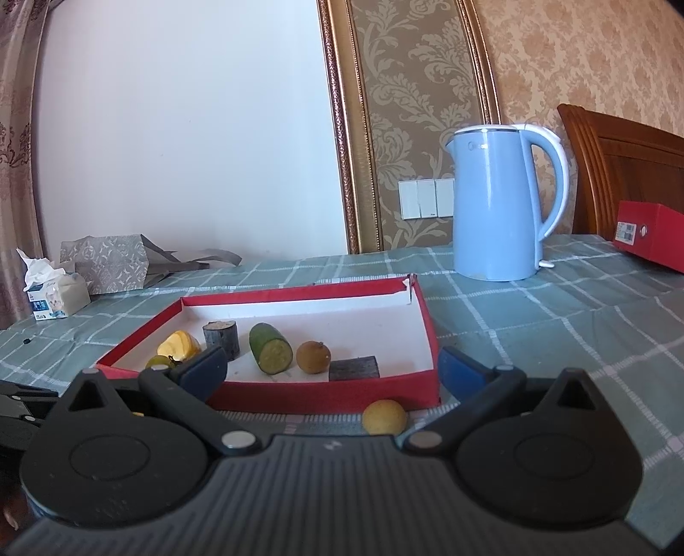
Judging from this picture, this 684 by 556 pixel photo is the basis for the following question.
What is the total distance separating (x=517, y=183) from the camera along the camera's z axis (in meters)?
0.403

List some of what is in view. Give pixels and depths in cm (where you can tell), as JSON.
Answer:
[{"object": "small yellow fruit", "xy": [384, 417], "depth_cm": 18.6}, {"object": "tissue pack", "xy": [54, 292]}]

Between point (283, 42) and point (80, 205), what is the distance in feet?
3.010

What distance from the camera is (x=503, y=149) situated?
1.301 feet

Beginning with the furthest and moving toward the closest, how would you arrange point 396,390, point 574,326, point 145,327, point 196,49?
1. point 196,49
2. point 145,327
3. point 574,326
4. point 396,390

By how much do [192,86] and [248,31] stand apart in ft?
0.777

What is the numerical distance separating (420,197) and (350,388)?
0.610m

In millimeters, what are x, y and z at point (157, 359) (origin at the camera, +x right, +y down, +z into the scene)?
(-147, 75, 234)

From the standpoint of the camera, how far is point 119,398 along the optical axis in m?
0.061

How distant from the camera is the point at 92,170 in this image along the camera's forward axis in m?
0.867

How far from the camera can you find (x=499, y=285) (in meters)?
0.418

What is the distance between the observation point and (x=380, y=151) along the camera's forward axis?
708 millimetres

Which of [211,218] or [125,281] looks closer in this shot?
[125,281]

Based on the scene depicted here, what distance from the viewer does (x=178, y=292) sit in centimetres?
56.7

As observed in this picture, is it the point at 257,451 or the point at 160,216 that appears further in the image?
the point at 160,216

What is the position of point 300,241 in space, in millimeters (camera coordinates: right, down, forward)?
(-84, -78, 872)

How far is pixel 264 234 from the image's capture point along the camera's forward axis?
34.52 inches

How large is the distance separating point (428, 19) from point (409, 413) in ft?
2.846
